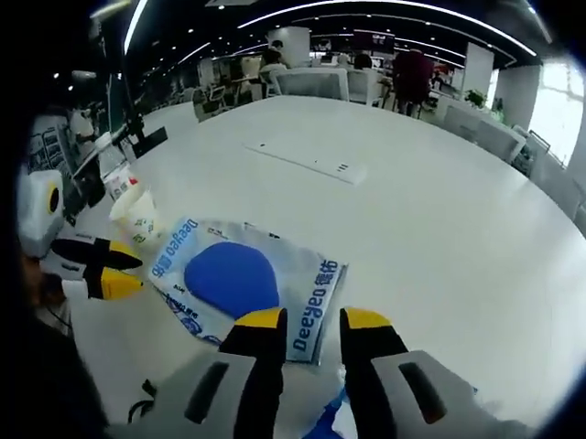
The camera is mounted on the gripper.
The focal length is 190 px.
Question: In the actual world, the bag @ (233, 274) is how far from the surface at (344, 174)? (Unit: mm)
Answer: 245 millimetres.

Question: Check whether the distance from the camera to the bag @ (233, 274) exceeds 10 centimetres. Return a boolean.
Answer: True

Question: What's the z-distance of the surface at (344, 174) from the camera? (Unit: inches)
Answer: 13.0 inches.

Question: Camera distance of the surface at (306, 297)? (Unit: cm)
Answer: 17.6 centimetres.

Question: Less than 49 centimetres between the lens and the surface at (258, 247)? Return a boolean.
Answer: True

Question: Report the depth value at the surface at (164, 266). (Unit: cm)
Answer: 18.8 centimetres.

